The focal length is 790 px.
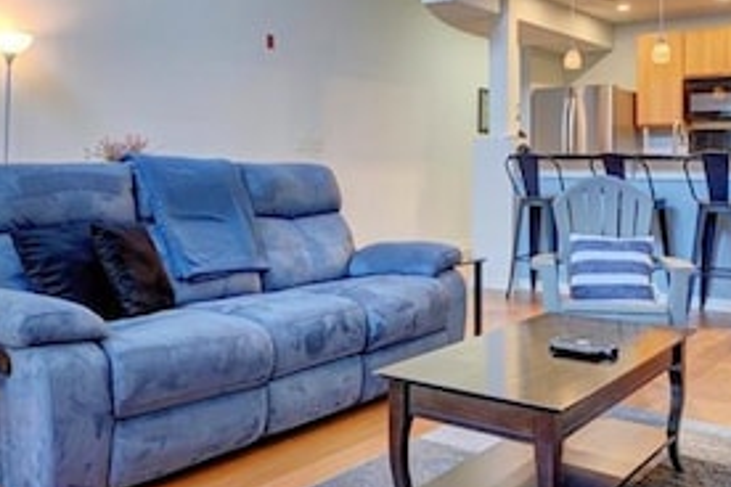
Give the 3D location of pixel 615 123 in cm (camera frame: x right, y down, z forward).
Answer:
(249, -123, 793)

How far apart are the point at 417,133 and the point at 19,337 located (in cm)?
618

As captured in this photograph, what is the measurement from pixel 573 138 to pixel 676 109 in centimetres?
102

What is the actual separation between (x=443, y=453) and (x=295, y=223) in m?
1.43

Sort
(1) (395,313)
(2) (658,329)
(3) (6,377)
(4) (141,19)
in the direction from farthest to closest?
(4) (141,19)
(1) (395,313)
(2) (658,329)
(3) (6,377)

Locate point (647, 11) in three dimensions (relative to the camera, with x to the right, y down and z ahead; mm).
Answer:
(2818, -2343, 7856)

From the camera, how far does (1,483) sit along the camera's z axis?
2404 millimetres

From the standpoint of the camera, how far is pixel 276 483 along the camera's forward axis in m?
2.57

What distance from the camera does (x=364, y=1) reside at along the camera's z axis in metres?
7.19

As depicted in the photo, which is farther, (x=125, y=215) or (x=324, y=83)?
(x=324, y=83)

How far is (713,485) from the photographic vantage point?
258cm

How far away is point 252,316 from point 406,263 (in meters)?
1.04

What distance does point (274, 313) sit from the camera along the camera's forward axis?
9.46 feet

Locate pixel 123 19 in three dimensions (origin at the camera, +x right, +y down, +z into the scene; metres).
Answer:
(-1.64, -1.52, 5.18)

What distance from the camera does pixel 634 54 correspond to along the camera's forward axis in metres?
8.42

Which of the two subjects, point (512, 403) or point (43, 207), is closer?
point (512, 403)

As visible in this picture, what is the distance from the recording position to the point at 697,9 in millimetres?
7698

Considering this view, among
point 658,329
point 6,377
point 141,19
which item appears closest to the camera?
point 6,377

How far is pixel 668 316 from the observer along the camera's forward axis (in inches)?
136

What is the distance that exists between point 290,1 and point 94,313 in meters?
4.50

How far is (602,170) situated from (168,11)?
3254mm

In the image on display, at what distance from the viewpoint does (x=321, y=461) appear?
2.75 metres

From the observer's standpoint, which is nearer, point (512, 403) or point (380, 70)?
point (512, 403)
